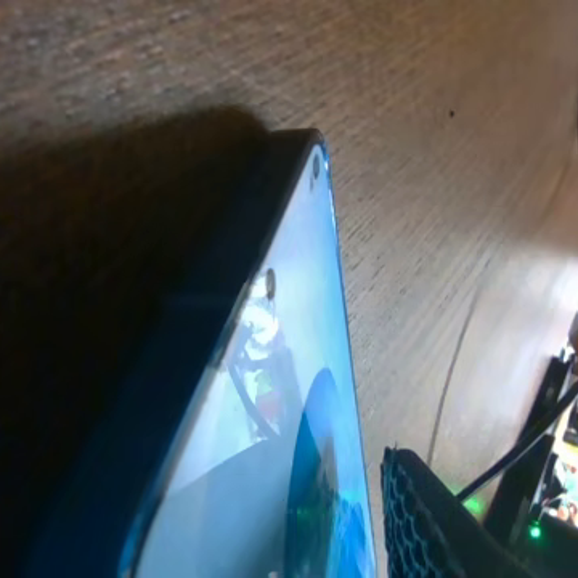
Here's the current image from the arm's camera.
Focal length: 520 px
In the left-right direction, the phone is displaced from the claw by 1.1 centimetres left.
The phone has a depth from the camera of 6.2 centimetres.
